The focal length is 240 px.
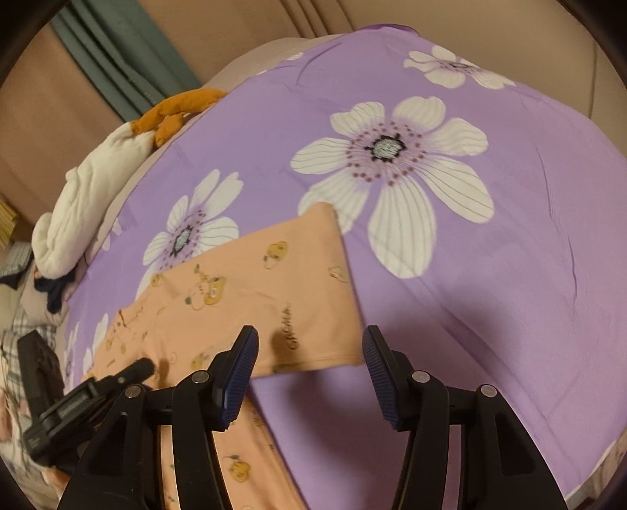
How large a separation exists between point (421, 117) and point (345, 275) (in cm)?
22.2

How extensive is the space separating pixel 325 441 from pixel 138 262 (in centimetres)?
41.3

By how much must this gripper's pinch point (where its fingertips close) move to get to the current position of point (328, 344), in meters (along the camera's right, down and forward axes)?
(0.009, 0.010, 0.017)

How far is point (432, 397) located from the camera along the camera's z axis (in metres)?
0.063

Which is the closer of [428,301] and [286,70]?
[428,301]

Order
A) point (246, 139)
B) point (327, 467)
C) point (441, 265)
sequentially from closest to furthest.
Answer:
point (327, 467), point (441, 265), point (246, 139)

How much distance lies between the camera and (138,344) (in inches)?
9.54

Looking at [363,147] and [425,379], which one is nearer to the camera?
[425,379]

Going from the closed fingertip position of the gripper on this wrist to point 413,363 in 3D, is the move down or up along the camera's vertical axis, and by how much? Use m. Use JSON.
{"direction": "down", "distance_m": 0.020}

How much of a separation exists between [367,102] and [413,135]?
123 millimetres

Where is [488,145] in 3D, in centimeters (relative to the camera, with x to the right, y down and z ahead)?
(17.6, -12.4, 17.1)

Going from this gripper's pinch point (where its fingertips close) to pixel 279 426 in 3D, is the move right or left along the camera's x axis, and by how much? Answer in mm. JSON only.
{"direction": "left", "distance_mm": 24}

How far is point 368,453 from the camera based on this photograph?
0.364 feet

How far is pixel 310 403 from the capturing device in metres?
0.141

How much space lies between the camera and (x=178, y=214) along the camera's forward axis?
0.356 meters

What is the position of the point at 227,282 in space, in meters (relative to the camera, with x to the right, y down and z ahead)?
(-0.080, 0.012, 0.216)

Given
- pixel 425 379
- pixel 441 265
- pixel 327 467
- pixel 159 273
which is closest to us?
pixel 425 379

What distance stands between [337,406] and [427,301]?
8.8cm

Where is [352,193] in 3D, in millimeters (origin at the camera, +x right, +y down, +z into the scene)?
(36, -69, 211)

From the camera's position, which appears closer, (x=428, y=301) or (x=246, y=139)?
(x=428, y=301)

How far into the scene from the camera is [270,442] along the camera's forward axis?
5.26 inches

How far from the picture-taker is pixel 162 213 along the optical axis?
1.285ft

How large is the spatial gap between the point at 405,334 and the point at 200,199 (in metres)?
0.343

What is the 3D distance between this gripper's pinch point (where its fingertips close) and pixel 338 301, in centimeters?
3.9

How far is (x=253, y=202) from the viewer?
27.0cm

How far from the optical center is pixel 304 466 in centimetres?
11.9

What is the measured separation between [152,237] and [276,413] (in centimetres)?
37.9
